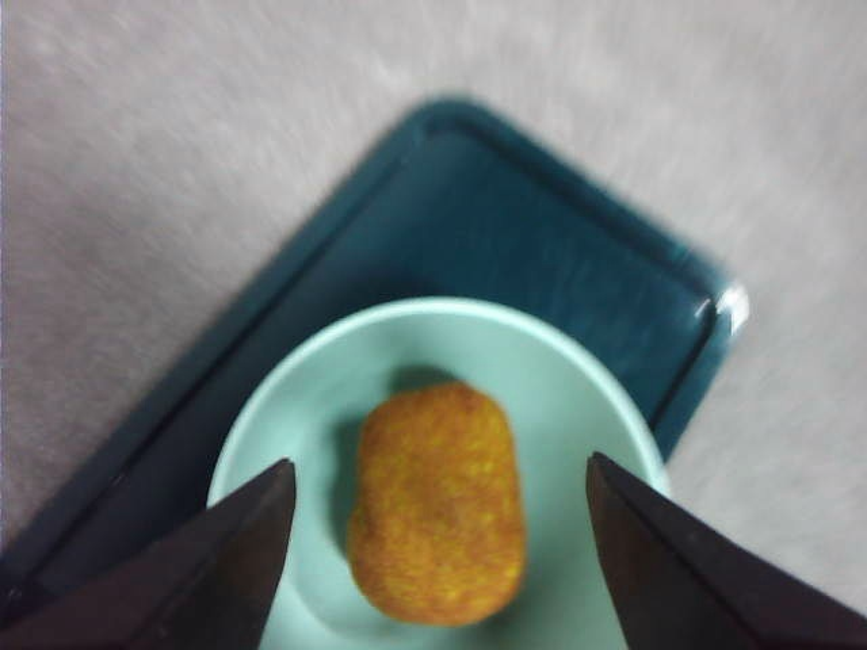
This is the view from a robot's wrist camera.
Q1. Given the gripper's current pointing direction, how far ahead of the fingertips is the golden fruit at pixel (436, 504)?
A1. 41 mm.

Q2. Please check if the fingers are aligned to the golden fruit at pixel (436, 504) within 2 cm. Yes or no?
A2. No.

